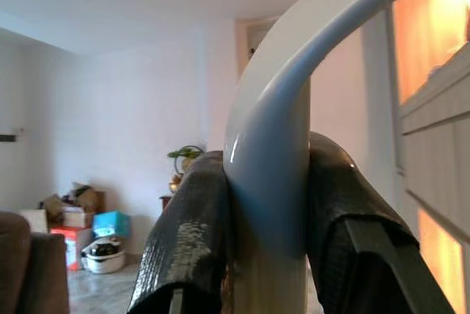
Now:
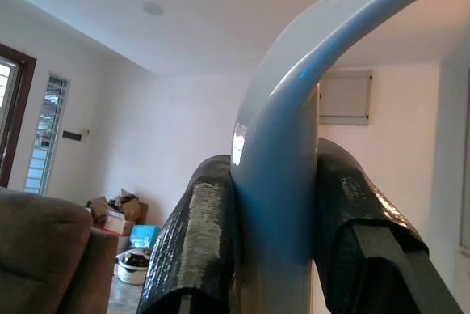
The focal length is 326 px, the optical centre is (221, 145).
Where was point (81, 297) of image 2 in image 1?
[36, 304]
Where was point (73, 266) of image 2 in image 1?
[17, 277]
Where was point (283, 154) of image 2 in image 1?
moved
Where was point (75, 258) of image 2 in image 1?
[18, 268]
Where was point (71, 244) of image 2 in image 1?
[9, 256]
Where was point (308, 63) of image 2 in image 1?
moved
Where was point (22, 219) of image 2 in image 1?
out of view
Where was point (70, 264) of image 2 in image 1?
[14, 275]
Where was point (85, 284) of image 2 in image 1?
[37, 291]
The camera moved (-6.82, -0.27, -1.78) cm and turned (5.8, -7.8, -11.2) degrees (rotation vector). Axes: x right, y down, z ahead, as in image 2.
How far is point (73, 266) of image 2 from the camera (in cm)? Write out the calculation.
Match in image 1: (17, 277)
Lens distortion: small
Without the rotation = (17, 277) rotated by (-5.8, 7.8, 11.2) degrees = (44, 268)
Disparity in x = 44 - 73 = -29 px
Pixels from centre = 44 - 221 = -177 px
Depth = (focal length * move right - pixels from centre * move ahead) / disparity = (326 * (-6.82) - (-177) * (-1.78)) / (-29) = (-2223.32 - 315.06) / (-29) = -2538.38 / (-29) = 87.5 cm
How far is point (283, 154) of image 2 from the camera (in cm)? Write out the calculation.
Match in image 1: it moved, so can't triangulate
Depth ≈ 6.9 cm
